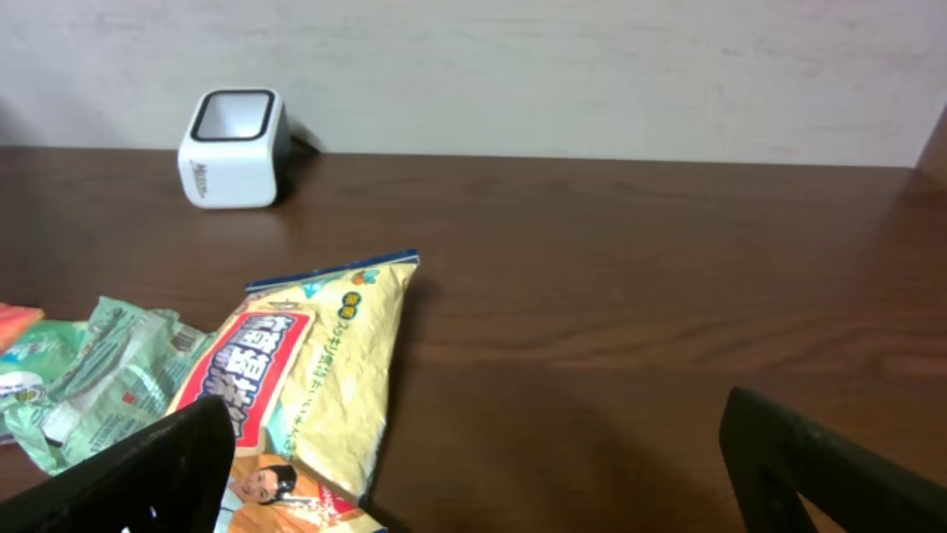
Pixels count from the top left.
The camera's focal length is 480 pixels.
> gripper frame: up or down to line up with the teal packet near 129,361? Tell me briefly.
It's down in the gripper's frame.
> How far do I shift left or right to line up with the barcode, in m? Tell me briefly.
For the barcode: 0.175 m to the left.
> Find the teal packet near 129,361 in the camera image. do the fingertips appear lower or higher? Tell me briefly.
In the camera image, the fingertips appear lower than the teal packet near 129,361.
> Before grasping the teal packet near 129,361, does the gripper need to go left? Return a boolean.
True
